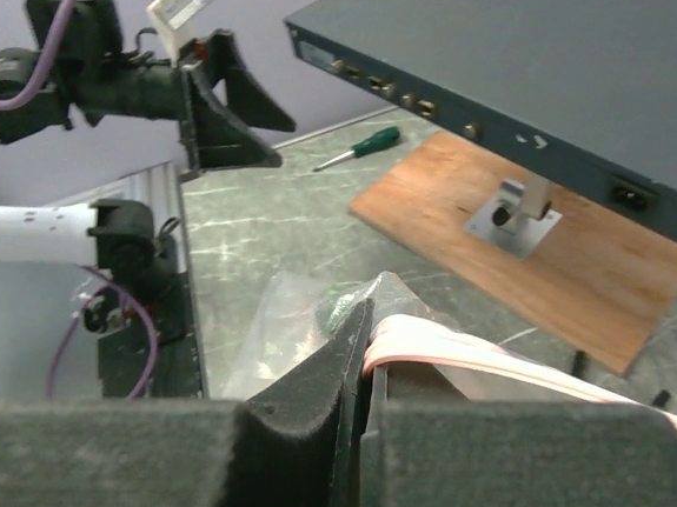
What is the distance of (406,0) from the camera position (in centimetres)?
50.4

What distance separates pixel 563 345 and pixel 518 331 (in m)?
0.054

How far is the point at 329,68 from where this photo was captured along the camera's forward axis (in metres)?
0.506

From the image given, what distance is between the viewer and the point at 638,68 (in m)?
0.370

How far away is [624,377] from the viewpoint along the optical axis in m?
0.528

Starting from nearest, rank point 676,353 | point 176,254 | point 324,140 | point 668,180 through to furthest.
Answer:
1. point 668,180
2. point 676,353
3. point 176,254
4. point 324,140

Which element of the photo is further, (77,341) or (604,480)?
(77,341)

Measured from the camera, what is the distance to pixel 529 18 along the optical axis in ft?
1.460

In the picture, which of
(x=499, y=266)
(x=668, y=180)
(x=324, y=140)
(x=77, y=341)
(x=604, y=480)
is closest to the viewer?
(x=604, y=480)

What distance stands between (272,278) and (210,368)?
148mm

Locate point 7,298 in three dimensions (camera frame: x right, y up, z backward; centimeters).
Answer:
(-49.0, -6.6, -81.7)

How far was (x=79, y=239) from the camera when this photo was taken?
0.630 meters

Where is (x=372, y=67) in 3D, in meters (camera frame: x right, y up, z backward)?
(0.031, 0.166, -0.453)

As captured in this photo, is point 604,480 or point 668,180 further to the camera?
point 668,180

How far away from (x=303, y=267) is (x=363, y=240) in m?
0.094

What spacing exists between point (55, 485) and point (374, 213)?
733 mm

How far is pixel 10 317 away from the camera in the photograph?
31.13 inches

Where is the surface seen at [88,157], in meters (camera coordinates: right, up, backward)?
(-0.422, 0.165, -0.920)

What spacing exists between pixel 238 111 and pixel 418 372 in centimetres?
54.6

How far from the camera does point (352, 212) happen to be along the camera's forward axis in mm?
775

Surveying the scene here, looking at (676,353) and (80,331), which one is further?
(80,331)

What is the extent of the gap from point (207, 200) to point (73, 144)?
24.1 centimetres

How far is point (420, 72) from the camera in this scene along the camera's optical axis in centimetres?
41.7
